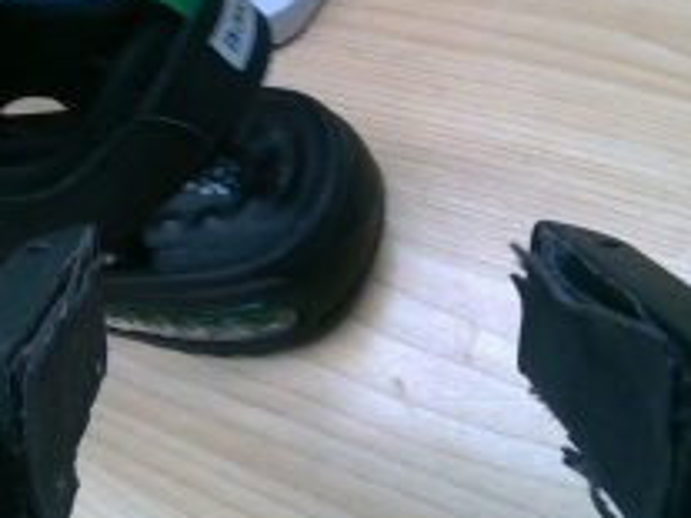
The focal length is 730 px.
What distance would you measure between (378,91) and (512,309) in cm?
8.5

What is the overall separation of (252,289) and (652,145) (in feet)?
0.38

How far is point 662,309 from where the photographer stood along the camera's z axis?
79mm

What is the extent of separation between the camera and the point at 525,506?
15.9 cm

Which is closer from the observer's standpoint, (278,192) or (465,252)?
(278,192)

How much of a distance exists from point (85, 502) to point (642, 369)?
0.14m

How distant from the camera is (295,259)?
166mm

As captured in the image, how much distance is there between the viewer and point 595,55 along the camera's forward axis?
22.7 cm

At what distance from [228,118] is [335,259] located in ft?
0.15

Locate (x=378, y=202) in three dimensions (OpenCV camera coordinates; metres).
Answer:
(0.008, -0.014, 0.184)

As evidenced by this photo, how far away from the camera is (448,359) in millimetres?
179

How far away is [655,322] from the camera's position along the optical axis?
0.08 meters

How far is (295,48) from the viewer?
0.25 m

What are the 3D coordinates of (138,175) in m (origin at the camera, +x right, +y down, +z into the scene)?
(-0.041, -0.017, 0.140)

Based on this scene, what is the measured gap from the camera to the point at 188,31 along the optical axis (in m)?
0.13

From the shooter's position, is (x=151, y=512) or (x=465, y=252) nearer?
(x=151, y=512)

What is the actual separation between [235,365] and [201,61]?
0.08 m

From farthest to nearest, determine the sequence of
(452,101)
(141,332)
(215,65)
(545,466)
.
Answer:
(452,101)
(141,332)
(545,466)
(215,65)

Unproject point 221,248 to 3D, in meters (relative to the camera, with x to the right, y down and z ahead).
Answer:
(-0.029, -0.002, 0.167)

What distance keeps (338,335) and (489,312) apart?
0.04 meters

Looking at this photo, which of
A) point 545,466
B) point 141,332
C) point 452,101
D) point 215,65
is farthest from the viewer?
point 452,101

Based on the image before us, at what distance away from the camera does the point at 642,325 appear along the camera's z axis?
0.261 feet
